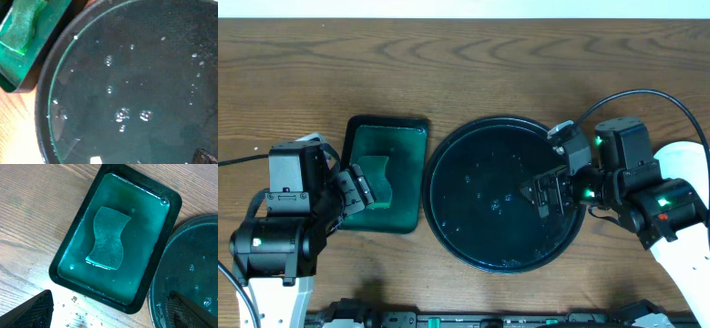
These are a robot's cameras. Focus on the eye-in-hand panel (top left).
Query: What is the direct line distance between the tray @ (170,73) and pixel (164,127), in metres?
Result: I get 0.072 metres.
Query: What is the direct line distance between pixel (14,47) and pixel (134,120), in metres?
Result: I get 0.258 metres.
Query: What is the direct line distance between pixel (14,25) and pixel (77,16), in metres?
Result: I get 0.140 metres.
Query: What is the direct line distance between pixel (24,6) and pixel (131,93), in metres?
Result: I get 0.269 metres.
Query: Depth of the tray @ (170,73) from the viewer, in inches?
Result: It's 11.3 inches away.
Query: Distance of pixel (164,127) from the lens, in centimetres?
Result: 27.6 centimetres.
